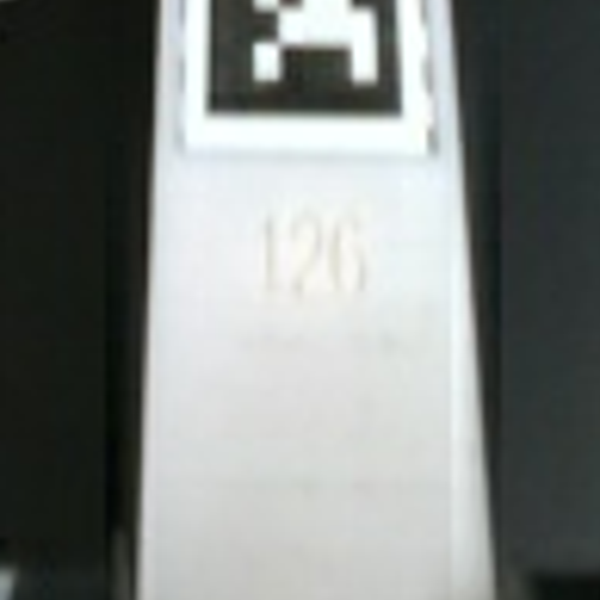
(1) Could you estimate how far the spot at (21, 312) is from the camera in cm?
Solution: 14.5 cm
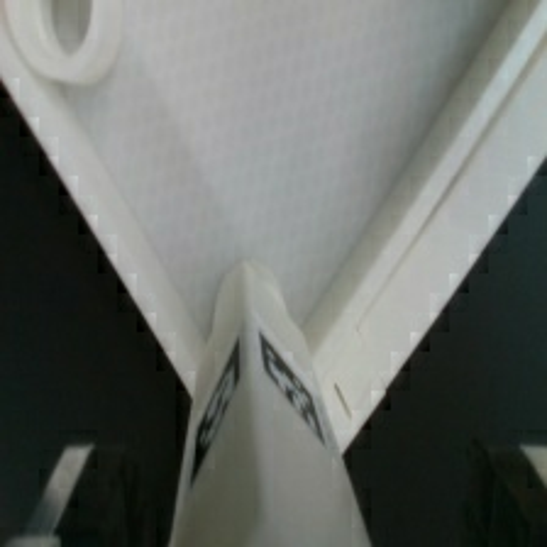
(2) Could you estimate how far the spot at (272, 84) is from the camera in cm?
Solution: 16.9 cm
